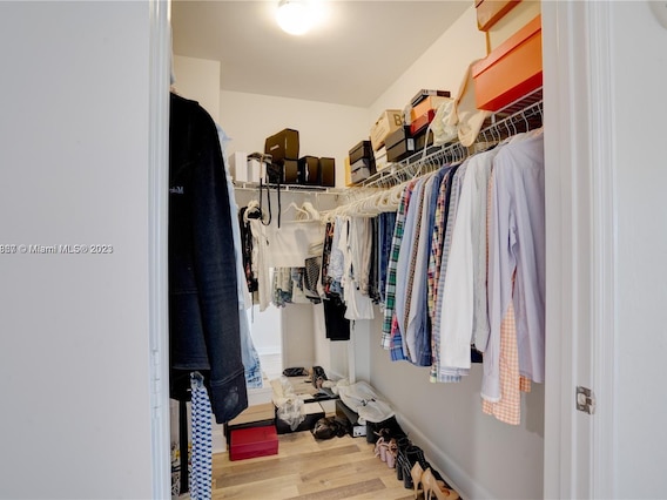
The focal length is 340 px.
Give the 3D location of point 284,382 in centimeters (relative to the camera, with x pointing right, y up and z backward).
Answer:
(-40, -110, -285)

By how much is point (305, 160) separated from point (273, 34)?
829 mm

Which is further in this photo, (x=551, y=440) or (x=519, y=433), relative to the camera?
(x=519, y=433)

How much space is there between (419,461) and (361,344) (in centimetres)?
115

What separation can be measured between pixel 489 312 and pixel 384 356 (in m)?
1.79

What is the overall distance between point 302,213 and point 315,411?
154cm

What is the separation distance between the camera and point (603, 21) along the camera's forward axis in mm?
723

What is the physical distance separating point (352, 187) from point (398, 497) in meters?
1.97

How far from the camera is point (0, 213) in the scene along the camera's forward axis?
474mm

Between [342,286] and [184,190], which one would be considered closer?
[184,190]

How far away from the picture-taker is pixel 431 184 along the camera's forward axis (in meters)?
1.25

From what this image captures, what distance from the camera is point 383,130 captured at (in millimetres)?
1995

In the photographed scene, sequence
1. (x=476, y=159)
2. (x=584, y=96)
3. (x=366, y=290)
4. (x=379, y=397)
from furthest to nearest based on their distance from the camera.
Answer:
(x=379, y=397), (x=366, y=290), (x=476, y=159), (x=584, y=96)

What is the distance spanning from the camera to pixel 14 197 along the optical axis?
0.48 metres

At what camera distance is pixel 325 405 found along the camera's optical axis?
2.80m

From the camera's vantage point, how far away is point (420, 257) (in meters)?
1.22

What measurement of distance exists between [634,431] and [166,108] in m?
1.17

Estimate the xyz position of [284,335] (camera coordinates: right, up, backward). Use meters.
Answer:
(-0.41, -0.72, -2.91)

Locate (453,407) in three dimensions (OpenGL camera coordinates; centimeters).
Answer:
(67, -88, -190)

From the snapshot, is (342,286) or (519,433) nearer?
(519,433)

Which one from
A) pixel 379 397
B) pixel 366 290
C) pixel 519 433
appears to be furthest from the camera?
pixel 379 397

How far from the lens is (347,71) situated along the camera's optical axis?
2.44 metres

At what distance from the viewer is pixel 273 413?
7.88 ft
